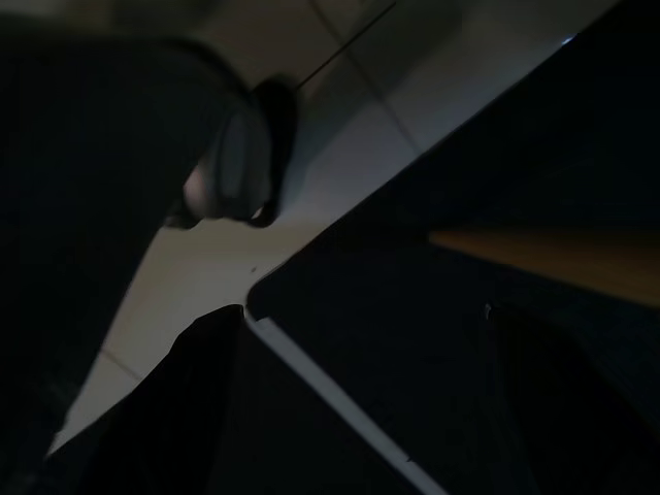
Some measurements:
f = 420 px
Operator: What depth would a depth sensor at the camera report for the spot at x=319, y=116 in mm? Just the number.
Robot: 574
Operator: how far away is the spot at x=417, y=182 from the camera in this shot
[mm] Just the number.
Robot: 609
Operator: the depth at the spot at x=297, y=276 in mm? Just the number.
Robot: 646
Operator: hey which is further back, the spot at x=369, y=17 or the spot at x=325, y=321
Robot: spot at x=325, y=321
